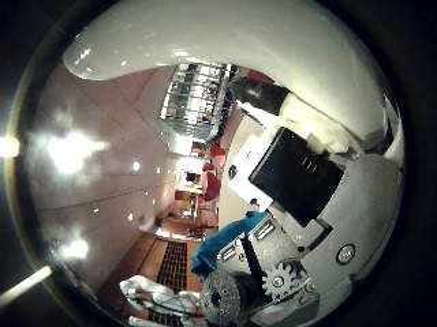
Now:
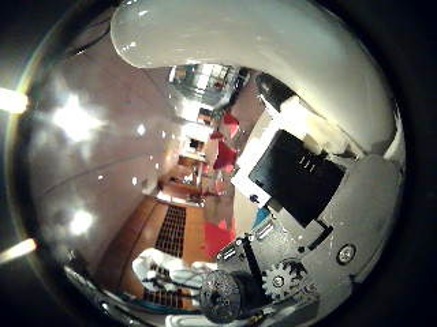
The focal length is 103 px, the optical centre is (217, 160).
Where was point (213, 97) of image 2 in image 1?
[203, 130]
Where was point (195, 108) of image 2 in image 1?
[188, 142]
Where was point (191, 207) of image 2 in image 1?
[191, 242]
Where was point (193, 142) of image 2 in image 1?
[189, 175]
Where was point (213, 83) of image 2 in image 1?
[202, 118]
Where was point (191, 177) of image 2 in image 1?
[189, 212]
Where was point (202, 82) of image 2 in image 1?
[192, 118]
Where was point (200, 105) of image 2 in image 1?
[192, 139]
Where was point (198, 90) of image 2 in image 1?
[189, 126]
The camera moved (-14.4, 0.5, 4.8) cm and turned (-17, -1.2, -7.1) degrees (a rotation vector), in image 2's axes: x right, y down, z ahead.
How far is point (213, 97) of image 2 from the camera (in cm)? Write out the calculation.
Same point in image 1: (203, 130)
Lens distortion: too large to triangulate
Estimated depth ≈ 417.6 cm
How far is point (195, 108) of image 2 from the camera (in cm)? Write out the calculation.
Same point in image 1: (188, 142)
Lens distortion: too large to triangulate
Estimated depth ≈ 466.0 cm
